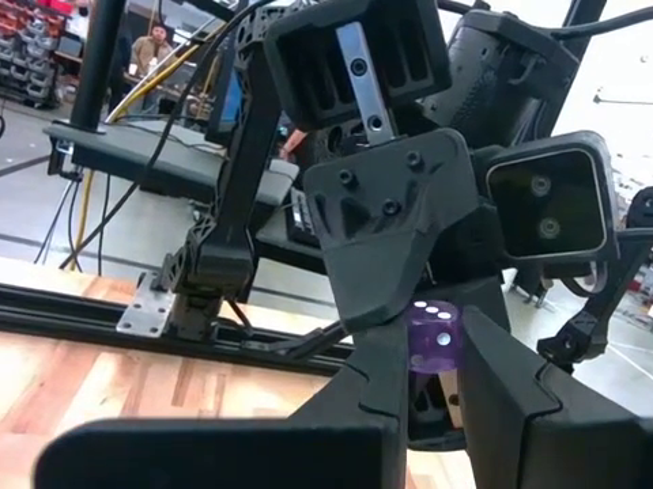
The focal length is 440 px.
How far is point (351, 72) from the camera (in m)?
0.156
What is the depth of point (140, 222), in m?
3.085
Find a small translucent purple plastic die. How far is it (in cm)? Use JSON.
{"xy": [433, 314], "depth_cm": 10.0}
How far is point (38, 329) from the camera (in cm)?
49.3
